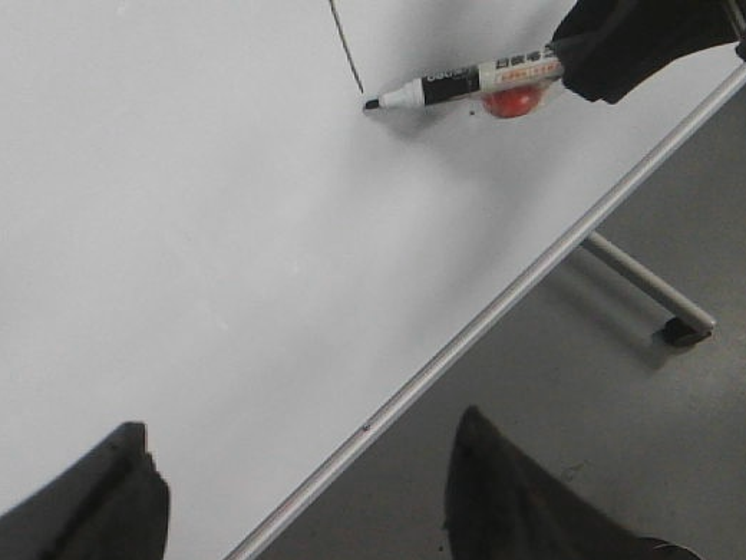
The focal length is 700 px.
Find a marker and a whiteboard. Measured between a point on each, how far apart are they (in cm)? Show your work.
Marker: at (540, 65), depth: about 34.2 cm
Whiteboard: at (131, 208), depth: about 31.7 cm
Gap across the image: about 20.5 cm
Depth gap = 34.2 - 31.7 = 2.5 cm
Straight-line distance = sqrt(gap across the image^2 + depth gap^2) = sqrt(20.5^2 + 2.5^2) = 20.7 cm
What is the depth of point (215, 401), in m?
0.381
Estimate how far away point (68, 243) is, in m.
0.306
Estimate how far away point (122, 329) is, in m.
0.334
